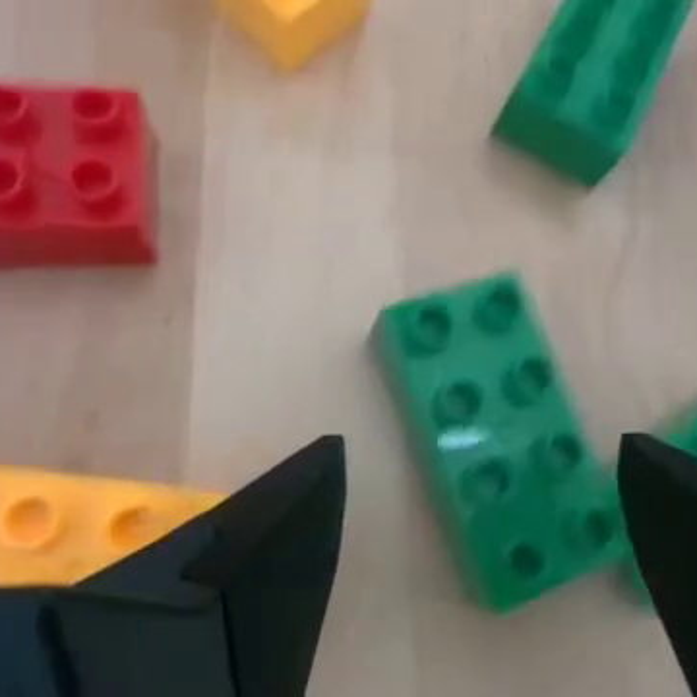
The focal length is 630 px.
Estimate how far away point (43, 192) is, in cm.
11.8
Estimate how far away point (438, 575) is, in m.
0.132
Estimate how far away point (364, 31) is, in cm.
16.6
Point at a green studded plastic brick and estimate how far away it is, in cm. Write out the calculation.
Position in the image: (496, 436)
Opposite edges: (447, 288), (561, 585)
Size in pixels = sqrt((561 - 447)**2 + (585 - 288)**2) = 318 px
Real size ~ 6.2 cm
Depth = focal length * real size / size in pixels = 630 * 6.2 / 318 = 12.3 cm
